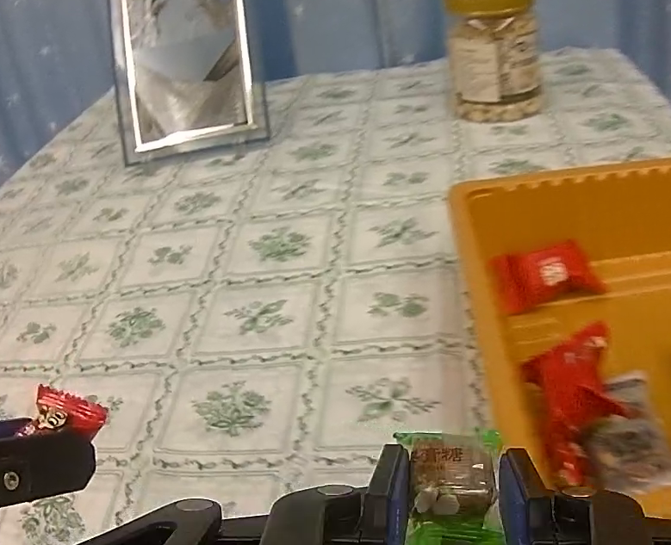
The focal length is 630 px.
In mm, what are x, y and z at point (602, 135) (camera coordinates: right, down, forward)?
(256, -138, 586)

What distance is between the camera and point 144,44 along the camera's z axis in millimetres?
680

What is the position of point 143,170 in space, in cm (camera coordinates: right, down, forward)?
(-22.3, -11.7, 71.7)

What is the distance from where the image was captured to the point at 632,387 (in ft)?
1.011

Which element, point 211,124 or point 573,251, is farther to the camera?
point 211,124

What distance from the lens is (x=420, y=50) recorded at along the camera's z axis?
2.927 ft

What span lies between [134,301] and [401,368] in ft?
0.786

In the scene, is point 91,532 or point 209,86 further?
point 209,86

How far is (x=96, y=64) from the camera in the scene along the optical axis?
963mm

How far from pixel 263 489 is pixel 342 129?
1.507 feet

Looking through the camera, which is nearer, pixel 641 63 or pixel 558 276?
pixel 558 276

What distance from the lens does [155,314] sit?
48.9 cm

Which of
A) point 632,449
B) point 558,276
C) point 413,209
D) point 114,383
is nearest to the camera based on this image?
point 632,449

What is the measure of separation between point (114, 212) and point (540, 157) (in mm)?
425

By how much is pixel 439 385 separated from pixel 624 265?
0.547ft

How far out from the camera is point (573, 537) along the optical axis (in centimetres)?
8.6

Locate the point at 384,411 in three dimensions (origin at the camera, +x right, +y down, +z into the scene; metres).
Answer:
(0.027, 0.079, 0.363)

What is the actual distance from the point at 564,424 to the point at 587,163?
0.337 meters

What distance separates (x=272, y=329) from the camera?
0.446m

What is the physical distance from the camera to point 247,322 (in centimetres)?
45.9

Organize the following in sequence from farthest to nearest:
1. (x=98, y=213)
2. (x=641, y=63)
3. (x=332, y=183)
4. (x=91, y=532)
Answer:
1. (x=641, y=63)
2. (x=98, y=213)
3. (x=332, y=183)
4. (x=91, y=532)

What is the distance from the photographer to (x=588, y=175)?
0.414 meters

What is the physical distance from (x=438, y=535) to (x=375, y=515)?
1.39 inches
